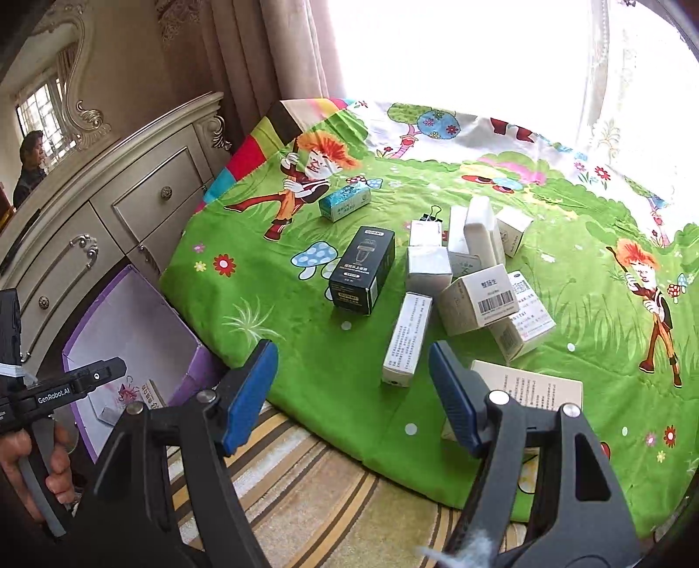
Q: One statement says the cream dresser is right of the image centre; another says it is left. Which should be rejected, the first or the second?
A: The first.
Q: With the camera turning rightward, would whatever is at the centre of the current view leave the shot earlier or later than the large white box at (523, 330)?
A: Earlier.
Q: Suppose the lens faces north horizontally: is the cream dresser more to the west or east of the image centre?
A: West.
